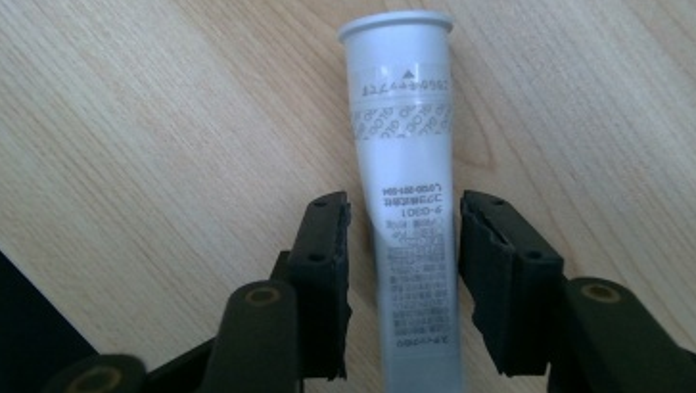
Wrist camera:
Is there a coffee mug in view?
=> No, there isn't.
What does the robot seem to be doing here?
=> Lining up to grip an object
Pixel x=208, y=257 is how far from the camera? Use mm.
=> 120
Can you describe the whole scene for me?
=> A black two-jawed gripper is open around a pale, tube-like item with Japanese printing on it. The item lies on a light wood-grain surface, and a dark area shows in the lower left corner.
Distance of the white tube at x=405, y=217 relative to pixel x=27, y=56? Use mm.
=> 110
ok so pixel x=27, y=56 and pixel x=413, y=186, which one is further away from the camera in this shot
=> pixel x=27, y=56
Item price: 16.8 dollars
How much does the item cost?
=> 16.8 dollars
